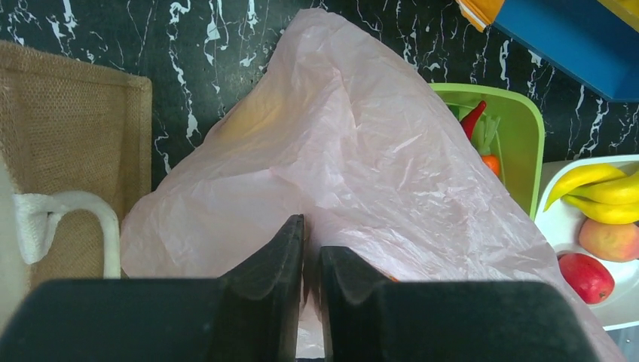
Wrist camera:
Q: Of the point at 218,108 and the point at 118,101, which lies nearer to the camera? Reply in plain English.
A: Going with the point at 118,101.
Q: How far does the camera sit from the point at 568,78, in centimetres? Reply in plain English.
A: Roughly 48.0 cm.
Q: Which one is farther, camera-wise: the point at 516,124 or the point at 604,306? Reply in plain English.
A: the point at 604,306
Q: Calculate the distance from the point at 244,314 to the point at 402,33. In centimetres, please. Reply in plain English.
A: ~44.3 cm
